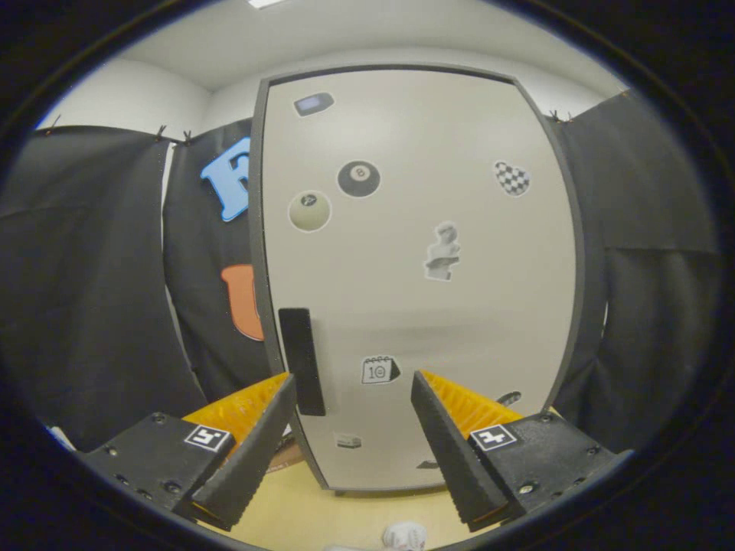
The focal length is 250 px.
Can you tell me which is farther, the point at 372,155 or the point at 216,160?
the point at 216,160

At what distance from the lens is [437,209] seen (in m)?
0.234

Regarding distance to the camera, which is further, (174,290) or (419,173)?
(174,290)

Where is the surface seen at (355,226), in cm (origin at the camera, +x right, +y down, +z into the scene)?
(-1.1, -5.5, 23.9)

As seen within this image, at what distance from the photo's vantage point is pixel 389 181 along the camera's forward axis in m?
0.232

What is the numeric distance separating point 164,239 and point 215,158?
515 millimetres

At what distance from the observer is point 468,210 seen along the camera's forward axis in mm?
232

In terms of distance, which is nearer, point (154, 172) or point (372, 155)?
point (372, 155)

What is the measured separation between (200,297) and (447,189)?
100.7 cm

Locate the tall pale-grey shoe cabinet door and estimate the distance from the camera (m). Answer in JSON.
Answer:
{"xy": [417, 291], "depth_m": 0.245}

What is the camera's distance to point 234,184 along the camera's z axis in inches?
36.33

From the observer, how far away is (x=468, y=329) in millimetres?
249

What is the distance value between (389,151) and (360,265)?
0.459 ft

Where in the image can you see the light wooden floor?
[310, 513]

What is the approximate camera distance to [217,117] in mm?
1031

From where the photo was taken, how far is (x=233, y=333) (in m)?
0.861

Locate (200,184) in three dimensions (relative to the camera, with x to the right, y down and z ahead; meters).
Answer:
(-0.791, -0.519, 0.944)

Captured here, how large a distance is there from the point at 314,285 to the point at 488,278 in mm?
181

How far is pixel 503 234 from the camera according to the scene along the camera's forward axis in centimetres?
23.4
